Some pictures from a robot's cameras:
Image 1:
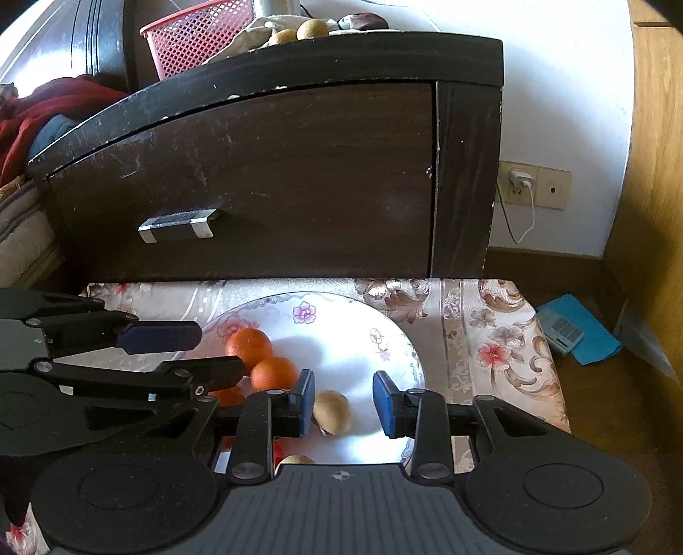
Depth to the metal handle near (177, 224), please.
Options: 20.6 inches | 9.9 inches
9.9 inches
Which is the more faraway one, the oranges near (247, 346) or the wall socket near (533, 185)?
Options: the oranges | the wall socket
the wall socket
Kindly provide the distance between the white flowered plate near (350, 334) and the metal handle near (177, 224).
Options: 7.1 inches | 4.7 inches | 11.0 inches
7.1 inches
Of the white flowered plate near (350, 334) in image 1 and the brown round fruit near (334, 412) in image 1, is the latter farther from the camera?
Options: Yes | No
No
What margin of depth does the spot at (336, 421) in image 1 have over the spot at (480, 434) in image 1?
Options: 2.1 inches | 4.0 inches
4.0 inches
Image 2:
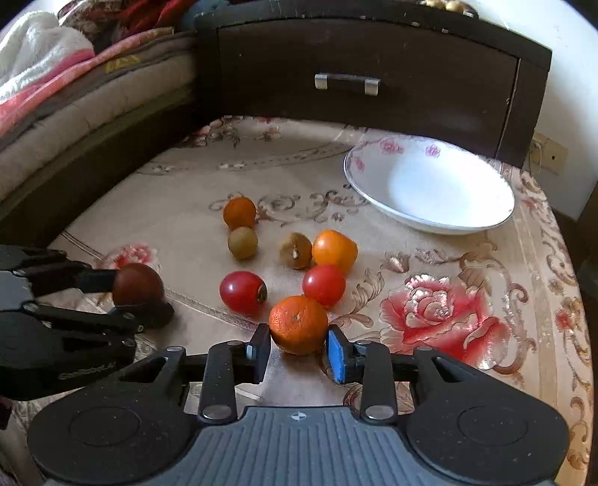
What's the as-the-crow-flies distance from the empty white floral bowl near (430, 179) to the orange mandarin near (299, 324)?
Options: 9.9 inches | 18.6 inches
9.9 inches
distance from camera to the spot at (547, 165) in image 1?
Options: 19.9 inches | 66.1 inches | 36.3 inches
19.9 inches
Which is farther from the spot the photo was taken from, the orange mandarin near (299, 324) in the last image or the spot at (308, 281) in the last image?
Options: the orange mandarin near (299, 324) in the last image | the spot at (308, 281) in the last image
the spot at (308, 281) in the last image
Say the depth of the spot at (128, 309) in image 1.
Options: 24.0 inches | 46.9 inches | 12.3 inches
12.3 inches
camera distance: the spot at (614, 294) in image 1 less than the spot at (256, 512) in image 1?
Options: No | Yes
No
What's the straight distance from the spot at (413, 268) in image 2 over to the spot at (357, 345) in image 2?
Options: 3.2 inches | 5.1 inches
5.1 inches
